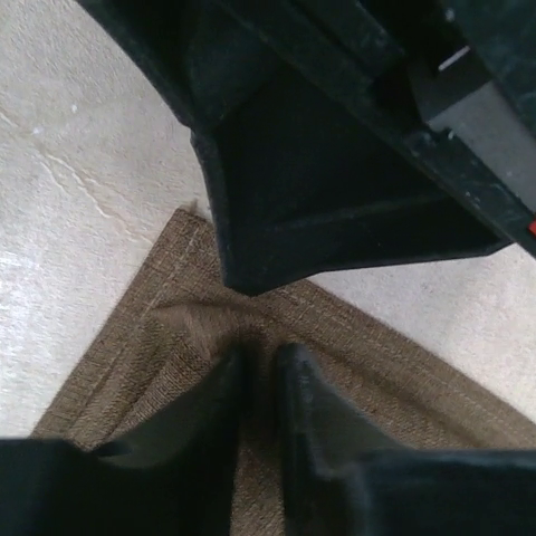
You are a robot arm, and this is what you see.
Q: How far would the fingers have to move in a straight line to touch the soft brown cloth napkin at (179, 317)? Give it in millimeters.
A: roughly 30 millimeters
